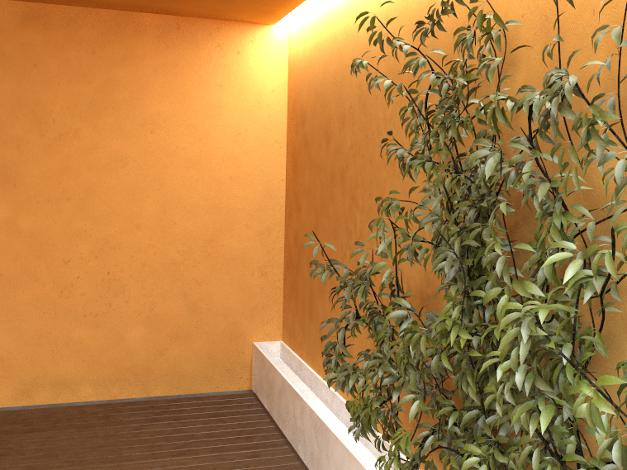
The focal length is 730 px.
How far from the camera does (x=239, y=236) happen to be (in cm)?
601

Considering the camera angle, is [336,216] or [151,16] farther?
[151,16]

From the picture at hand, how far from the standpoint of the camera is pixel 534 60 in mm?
2600

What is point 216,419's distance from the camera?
17.7ft

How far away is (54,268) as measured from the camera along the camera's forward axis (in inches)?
222

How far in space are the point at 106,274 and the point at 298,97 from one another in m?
2.02

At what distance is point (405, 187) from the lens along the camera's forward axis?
12.2 feet

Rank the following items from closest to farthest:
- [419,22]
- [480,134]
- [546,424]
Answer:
[546,424]
[480,134]
[419,22]

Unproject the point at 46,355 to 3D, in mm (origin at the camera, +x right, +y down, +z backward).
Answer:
(-2021, 914, -5672)

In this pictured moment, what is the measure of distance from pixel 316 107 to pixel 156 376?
250cm

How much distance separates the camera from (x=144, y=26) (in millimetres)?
5650

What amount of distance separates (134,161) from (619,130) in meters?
4.24

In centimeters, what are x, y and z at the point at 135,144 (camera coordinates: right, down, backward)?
(-137, -70, -571)

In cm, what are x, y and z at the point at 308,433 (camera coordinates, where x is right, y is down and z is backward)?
(-3, 122, -452)

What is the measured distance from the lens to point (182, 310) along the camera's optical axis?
593 centimetres

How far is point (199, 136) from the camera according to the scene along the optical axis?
5.84 metres

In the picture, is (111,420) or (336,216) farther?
(111,420)

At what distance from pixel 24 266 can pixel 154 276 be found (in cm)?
95

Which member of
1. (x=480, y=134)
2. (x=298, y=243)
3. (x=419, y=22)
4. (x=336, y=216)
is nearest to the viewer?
(x=480, y=134)

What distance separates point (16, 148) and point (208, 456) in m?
2.66

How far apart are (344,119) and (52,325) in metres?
2.79

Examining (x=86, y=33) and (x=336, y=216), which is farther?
(x=86, y=33)

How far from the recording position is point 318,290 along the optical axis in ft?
17.0
